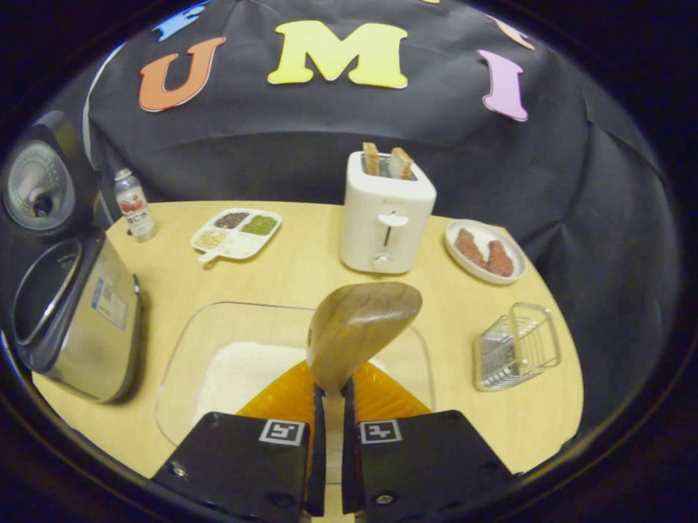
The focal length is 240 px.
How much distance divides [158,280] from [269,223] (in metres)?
0.258

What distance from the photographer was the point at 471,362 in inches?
10.43

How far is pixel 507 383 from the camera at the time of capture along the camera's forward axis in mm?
212

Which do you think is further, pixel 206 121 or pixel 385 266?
pixel 206 121

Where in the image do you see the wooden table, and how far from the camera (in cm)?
(298,280), 36.2 cm

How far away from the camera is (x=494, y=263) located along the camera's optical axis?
424 millimetres

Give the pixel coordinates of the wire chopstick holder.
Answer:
(516, 347)

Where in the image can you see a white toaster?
(387, 214)

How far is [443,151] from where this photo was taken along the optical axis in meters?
0.563

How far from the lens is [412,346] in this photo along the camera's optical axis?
280 mm

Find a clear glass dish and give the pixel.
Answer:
[185, 341]

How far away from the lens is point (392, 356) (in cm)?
26.4

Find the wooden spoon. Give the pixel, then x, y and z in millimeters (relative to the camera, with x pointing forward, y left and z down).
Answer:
[362,325], at (76, -5, 24)

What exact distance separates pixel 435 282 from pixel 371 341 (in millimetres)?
336

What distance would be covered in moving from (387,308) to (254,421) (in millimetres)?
68

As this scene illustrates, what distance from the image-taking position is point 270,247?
1.377ft

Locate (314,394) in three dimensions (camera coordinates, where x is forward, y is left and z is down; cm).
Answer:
(9.3, 1.5, 7.1)

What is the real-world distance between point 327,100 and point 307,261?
471 millimetres

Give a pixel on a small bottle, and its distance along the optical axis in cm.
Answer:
(134, 205), 30.9 cm

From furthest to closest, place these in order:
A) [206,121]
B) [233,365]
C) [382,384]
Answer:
[206,121]
[233,365]
[382,384]

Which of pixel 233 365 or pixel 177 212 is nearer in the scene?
pixel 233 365

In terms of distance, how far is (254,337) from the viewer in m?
0.257

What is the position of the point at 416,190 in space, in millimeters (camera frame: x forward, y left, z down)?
(299, -93, -109)
